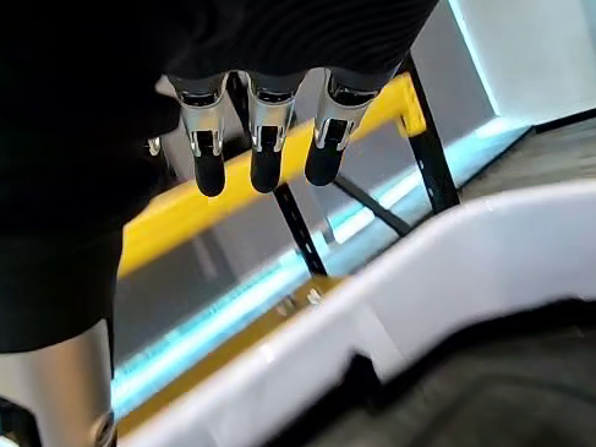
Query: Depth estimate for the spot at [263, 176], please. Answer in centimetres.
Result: 19.3
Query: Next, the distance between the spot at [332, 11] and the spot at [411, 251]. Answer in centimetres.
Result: 24.7
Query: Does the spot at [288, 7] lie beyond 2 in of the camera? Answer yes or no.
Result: Yes
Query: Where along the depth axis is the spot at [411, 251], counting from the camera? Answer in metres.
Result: 0.303
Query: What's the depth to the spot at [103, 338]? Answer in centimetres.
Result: 6.5
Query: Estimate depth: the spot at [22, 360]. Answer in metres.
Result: 0.055
